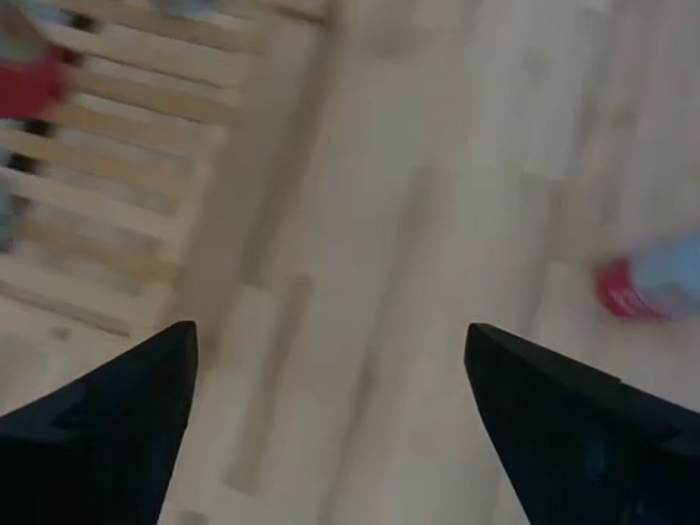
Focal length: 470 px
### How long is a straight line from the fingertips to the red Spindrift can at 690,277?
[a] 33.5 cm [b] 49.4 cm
a

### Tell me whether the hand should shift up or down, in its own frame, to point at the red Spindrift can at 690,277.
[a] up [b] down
b

